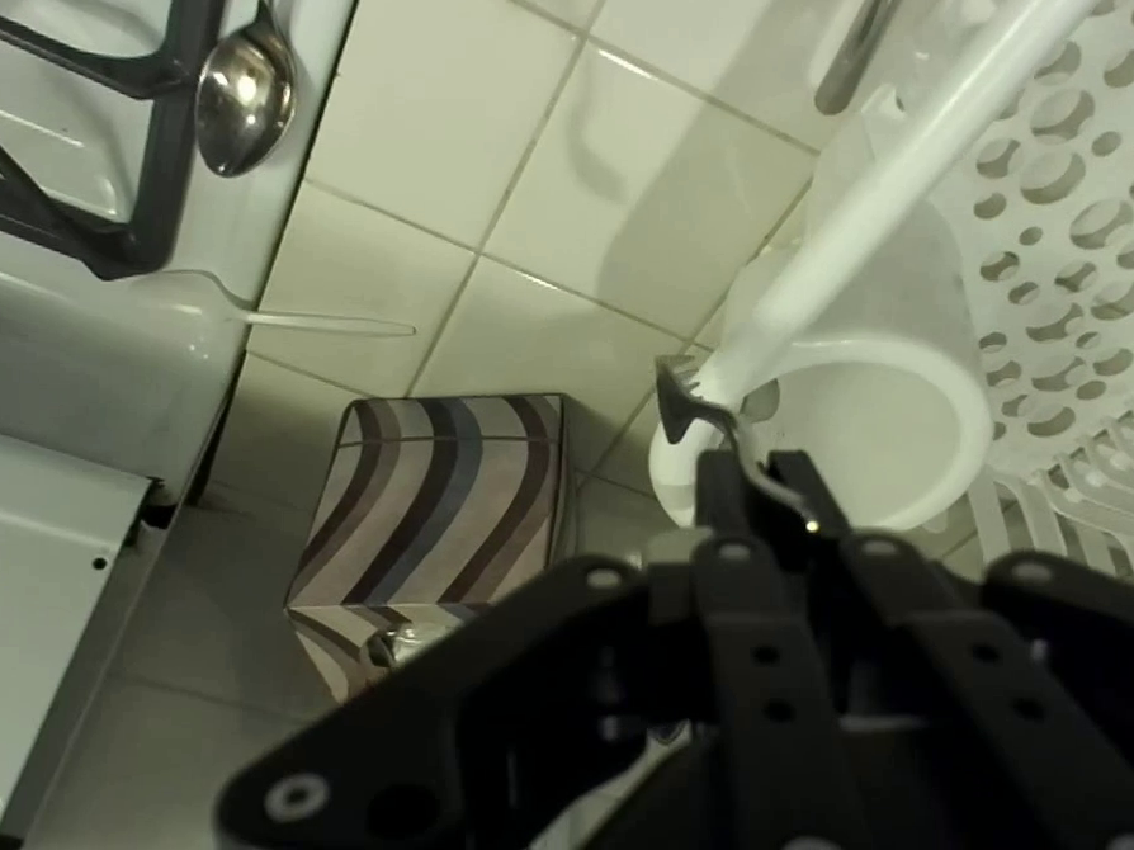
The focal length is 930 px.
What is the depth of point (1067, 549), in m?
0.491
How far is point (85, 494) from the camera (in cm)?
38.0
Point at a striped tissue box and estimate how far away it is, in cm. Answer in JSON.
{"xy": [438, 524], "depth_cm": 42.0}
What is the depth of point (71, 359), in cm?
45.7
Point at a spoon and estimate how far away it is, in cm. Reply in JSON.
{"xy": [246, 78], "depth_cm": 36.4}
